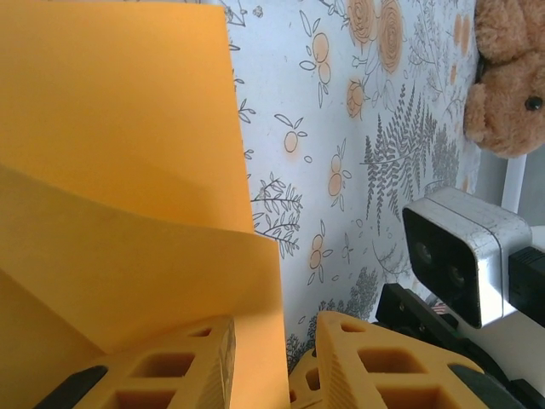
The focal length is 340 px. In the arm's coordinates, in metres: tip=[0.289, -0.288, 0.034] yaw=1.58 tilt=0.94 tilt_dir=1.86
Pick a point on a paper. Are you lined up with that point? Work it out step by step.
Paper: at (117, 106)
Where the gripper would land if lowered straight down: (243, 315)
Offset right in the picture ≈ -0.028 m
Offset up in the picture ≈ 0.059 m
Picture right, in the arm's axes = (cos(yaw), sin(yaw)) = (cos(1.58), sin(1.58)) = (-0.009, 1.000)
Picture up, in the arm's axes = (-sin(yaw), cos(yaw)) = (-1.000, -0.009)
Move = offset right * picture right + offset up * picture up = -0.028 * (-0.009, 1.000) + 0.059 * (-1.000, -0.009) = (-0.059, -0.029) m
Goal = tip + move = (0.289, -0.288) + (-0.059, -0.029) = (0.230, -0.317) m
Distance to move = sqrt((-0.059)^2 + (-0.029)^2) = 0.066 m
Lined up (within 0.02 m)? 0.066 >= 0.02, so no
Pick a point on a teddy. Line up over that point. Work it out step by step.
Teddy: at (504, 117)
Where the gripper would land if lowered straight down: (243, 315)
Offset right in the picture ≈ 0.420 m
Offset up in the picture ≈ 0.065 m
Picture right, in the arm's axes = (cos(yaw), sin(yaw)) = (cos(1.58), sin(1.58)) = (-0.009, 1.000)
Picture up, in the arm's axes = (-sin(yaw), cos(yaw)) = (-1.000, -0.009)
Move = offset right * picture right + offset up * picture up = 0.420 * (-0.009, 1.000) + 0.065 * (-1.000, -0.009) = (-0.069, 0.419) m
Goal = tip + move = (0.289, -0.288) + (-0.069, 0.419) = (0.220, 0.131) m
Distance to move = sqrt((-0.069)^2 + 0.419^2) = 0.425 m
Lined up already (within 0.02 m)? 0.425 >= 0.02, so no
